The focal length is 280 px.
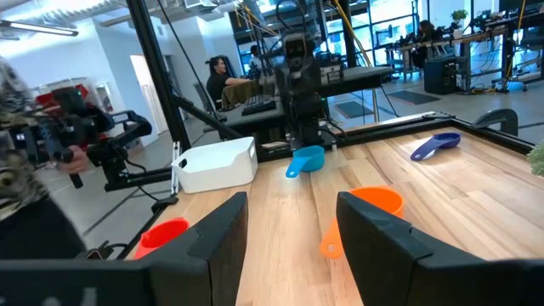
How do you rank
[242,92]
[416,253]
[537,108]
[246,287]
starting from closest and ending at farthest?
[416,253]
[246,287]
[242,92]
[537,108]

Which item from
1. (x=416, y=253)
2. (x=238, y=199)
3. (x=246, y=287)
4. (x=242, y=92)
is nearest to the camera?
(x=416, y=253)

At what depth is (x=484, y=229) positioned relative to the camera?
346 millimetres

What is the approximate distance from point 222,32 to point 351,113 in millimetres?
2450

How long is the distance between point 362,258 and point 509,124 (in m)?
0.739

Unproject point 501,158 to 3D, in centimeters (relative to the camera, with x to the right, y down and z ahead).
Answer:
(43.0, 0.7, 50.5)

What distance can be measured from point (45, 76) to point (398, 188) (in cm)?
544.9

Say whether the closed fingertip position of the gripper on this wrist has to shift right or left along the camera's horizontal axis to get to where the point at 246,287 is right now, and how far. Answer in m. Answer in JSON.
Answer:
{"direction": "left", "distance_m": 0.038}

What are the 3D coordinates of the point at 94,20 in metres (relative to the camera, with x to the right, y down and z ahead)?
(-2.932, -2.256, 4.612)

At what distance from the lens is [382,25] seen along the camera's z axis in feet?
15.232

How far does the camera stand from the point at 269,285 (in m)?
0.339

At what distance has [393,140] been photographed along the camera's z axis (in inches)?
28.25

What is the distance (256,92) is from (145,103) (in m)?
4.380

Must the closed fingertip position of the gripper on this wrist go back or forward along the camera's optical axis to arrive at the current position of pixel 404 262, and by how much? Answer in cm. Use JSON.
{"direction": "back", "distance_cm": 4.5}

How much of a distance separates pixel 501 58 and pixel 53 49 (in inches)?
270.28

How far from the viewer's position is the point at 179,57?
4706mm

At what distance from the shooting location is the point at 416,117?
797 millimetres

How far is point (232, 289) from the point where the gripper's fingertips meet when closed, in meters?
0.041

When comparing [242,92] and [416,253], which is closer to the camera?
[416,253]

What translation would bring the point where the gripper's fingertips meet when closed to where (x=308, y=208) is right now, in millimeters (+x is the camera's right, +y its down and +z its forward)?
(59, 77, 383)

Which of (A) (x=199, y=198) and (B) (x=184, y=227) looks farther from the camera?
(A) (x=199, y=198)

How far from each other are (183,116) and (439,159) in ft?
2.113

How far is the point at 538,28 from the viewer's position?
3754 millimetres

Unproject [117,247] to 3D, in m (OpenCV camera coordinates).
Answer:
(-0.265, 0.163, 0.482)

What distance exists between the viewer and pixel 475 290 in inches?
1.78

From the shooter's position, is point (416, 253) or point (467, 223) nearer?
point (416, 253)

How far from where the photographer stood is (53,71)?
14.183 feet
